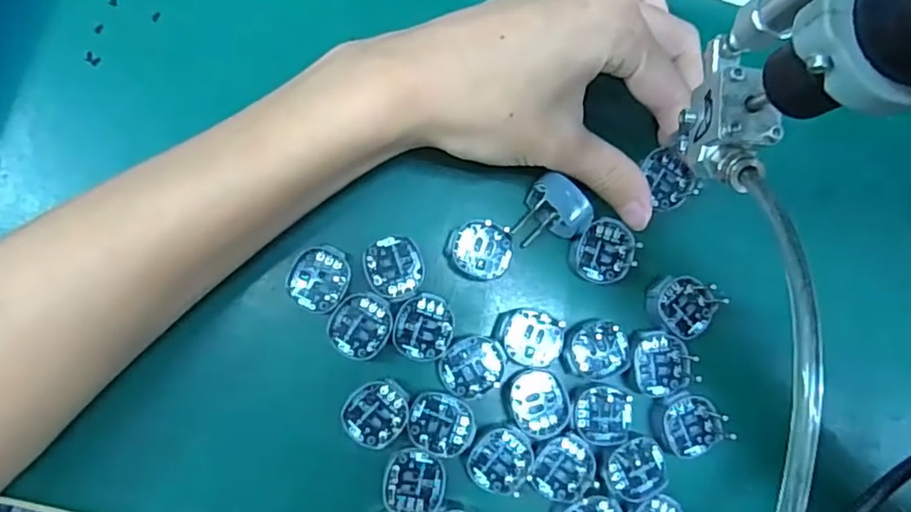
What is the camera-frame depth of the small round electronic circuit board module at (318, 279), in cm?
25.9
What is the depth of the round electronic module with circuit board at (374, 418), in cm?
25.6
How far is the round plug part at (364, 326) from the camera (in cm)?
25.9
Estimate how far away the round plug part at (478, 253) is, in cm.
27.1
